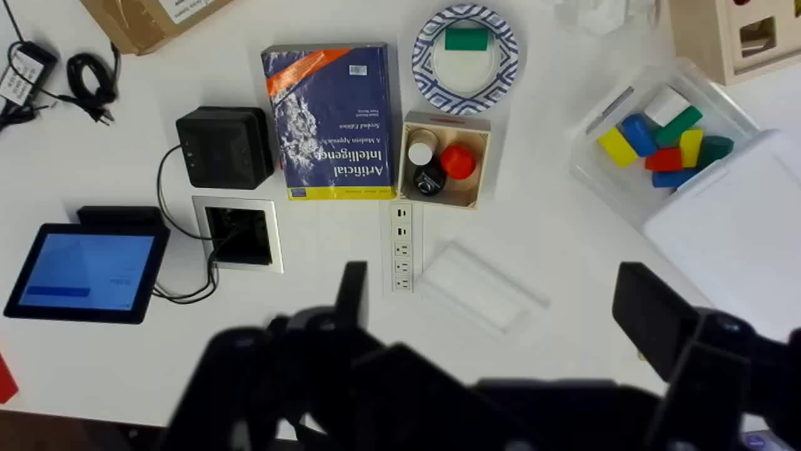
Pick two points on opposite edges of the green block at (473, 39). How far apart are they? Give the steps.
True size: about 6.3 cm
Endpoints: (445, 39), (490, 39)
Size in the image = 490 - 445 = 45 px
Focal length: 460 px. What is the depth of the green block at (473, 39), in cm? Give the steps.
Distance = focal length * true size / size in the image = 460 * 6.3 / 45 = 64.4 cm
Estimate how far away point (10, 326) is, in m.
1.102
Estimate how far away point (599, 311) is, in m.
0.863
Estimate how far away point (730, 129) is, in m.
0.681
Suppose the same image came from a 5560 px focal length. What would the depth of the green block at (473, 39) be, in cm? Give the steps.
Distance = focal length * true size / size in the image = 5560 * 6.3 / 45 = 778.4 cm
